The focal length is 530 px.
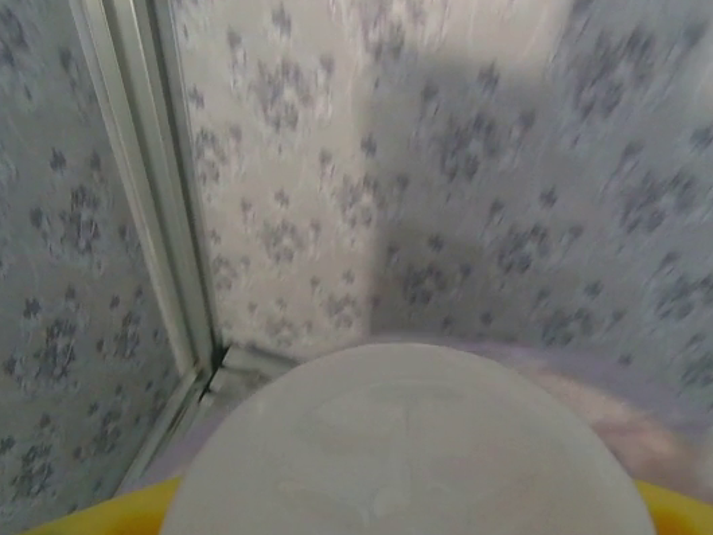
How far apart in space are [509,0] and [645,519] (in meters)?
0.25

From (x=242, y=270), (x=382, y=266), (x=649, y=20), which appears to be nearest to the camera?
(x=649, y=20)

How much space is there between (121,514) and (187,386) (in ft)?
1.67

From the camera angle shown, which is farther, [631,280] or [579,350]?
[579,350]

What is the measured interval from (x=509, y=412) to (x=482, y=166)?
0.882 ft

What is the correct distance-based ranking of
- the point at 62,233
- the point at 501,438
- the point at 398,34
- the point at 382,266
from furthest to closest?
the point at 382,266 → the point at 62,233 → the point at 398,34 → the point at 501,438

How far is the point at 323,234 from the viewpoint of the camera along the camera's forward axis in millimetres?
404

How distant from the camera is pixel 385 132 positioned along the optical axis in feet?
1.06

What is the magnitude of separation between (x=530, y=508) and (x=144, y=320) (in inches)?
17.52

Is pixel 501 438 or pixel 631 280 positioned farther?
pixel 631 280

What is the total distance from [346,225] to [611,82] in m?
0.20

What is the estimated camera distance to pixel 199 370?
556 mm

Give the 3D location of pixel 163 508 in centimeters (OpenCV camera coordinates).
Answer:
(-2.6, 3.3, 7.2)

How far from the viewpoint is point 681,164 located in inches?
11.06

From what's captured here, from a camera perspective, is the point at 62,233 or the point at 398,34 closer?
the point at 398,34

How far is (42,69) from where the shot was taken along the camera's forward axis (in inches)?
10.83

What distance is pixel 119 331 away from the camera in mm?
419

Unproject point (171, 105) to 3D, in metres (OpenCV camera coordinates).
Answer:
(-0.118, -0.104, 0.348)

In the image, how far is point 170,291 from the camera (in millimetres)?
465

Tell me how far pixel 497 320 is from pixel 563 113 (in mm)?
184

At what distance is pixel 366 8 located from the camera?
0.27m

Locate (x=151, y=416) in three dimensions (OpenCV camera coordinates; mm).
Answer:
(-201, 146, 521)

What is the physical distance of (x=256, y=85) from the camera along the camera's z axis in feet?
1.07
